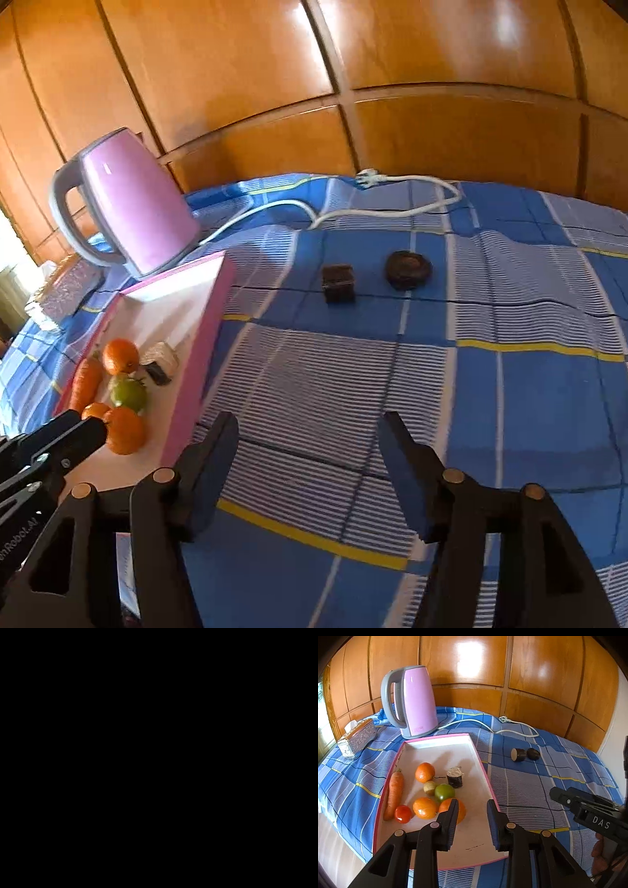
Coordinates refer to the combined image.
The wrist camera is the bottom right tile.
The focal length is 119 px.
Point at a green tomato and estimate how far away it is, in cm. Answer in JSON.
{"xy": [444, 792], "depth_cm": 17.5}
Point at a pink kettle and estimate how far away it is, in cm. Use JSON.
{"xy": [411, 702], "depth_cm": 26.2}
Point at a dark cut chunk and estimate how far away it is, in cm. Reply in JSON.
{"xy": [455, 777], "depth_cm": 20.0}
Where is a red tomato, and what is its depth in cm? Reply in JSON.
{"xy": [403, 814], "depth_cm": 14.8}
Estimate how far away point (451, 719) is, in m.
0.46
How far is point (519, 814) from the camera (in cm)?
18.5
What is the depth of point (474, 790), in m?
0.21
